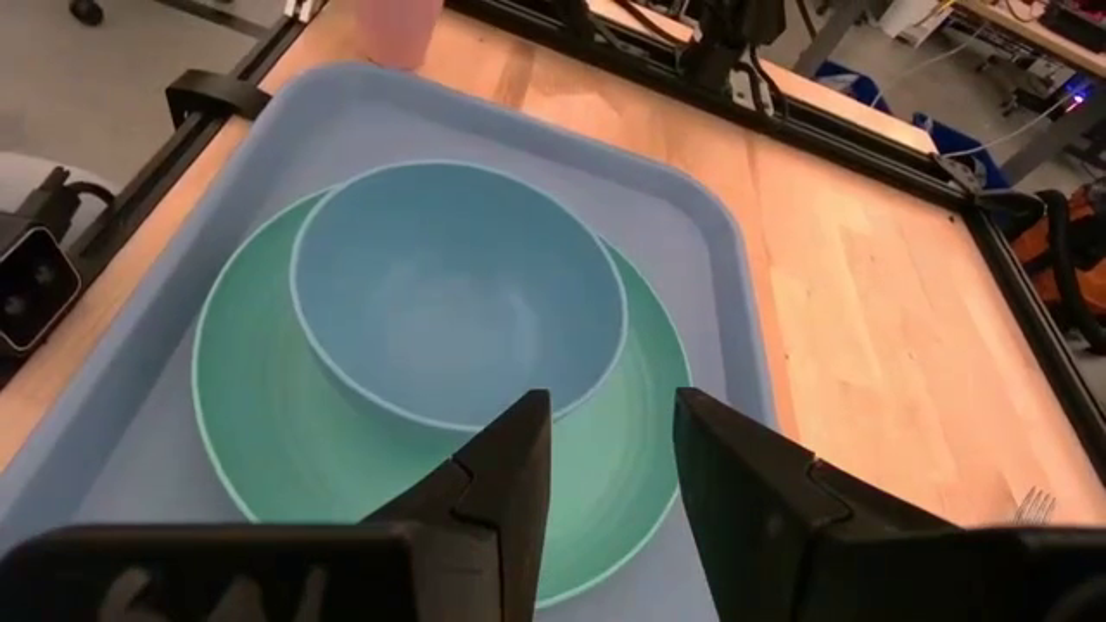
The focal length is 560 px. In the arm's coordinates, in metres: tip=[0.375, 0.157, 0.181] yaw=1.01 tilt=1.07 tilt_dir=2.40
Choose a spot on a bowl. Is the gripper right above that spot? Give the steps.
Bowl: at (453, 296)
Where the gripper would land: (452, 604)
Error right in the image ≈ -0.022 m
Error up in the image ≈ 0.152 m
Image right, in the arm's axes = (cos(yaw), sin(yaw)) = (cos(1.01), sin(1.01)) = (0.532, 0.847)
Image up, in the arm's axes = (-sin(yaw), cos(yaw)) = (-0.847, 0.532)
Move = error right * image right + error up * image up = -0.022 * (0.532, 0.847) + 0.152 * (-0.847, 0.532) = (-0.140, 0.062) m
New position = tip + move = (0.375, 0.157) + (-0.140, 0.062) = (0.235, 0.219) m
Length of the move = sqrt((-0.140)^2 + 0.062^2) = 0.153 m
Lined up (within 0.02 m)? 0.153 >= 0.02, so no
